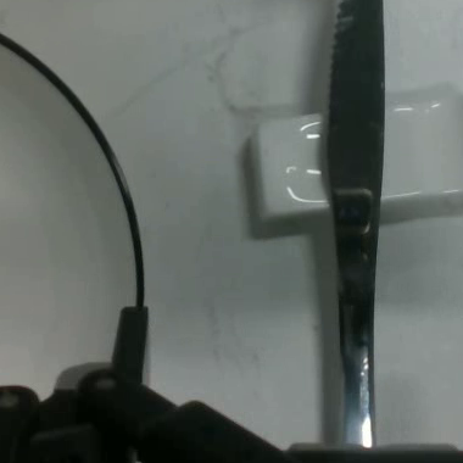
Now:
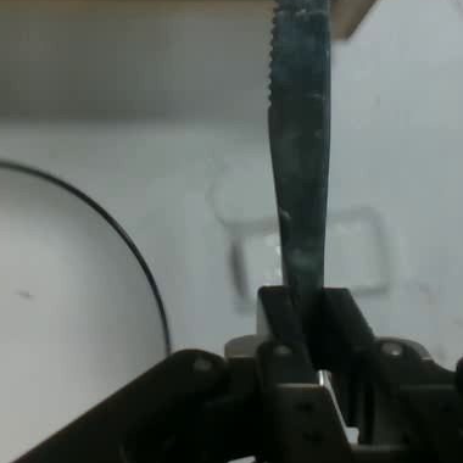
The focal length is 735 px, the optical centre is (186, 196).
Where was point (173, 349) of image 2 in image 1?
[158, 285]
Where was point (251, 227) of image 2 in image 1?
[273, 111]
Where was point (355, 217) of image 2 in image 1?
[427, 98]
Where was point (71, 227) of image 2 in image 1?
[19, 112]
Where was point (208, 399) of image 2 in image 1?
moved
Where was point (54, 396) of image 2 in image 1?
out of view
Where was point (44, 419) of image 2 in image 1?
out of view
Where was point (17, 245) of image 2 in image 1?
out of view
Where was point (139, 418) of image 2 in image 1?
on the gripper
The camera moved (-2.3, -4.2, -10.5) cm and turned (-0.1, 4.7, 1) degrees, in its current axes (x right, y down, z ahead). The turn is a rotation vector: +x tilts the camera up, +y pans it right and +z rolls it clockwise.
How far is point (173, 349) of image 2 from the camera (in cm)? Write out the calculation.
Same point in image 1: (158, 285)
Lens distortion: small
With the camera's turn undone = (158, 285) rotated by (0.1, -4.7, -1) degrees = (99, 285)
Parallax in x = 99 − 173 = -74 px
Pixels from centre = 99 − 186 = -87 px
Depth = (focal length × move right − pixels from centre × move ahead) / parallax = (735 × (-2.3) − (-87) × (-10.5)) / (-74) = (-1690.5 − 913.5) / (-74) = -2604 / (-74) = 35.2 cm
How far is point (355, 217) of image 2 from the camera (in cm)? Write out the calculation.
Same point in image 1: (427, 98)
Lens distortion: small
With the camera's turn undone = (427, 98) rotated by (0.1, -4.7, -1) degrees = (360, 95)
Parallax in y = 95 − 217 = -122 px
Pixels from centre = 95 − 196 = -101 px
Depth = (focal length × move down − pixels from centre × move ahead) / parallax = (735 × (-4.2) − (-101) × (-10.5)) / (-122) = (-3087 − 1060.5) / (-122) = -4147.5 / (-122) = 34.0 cm
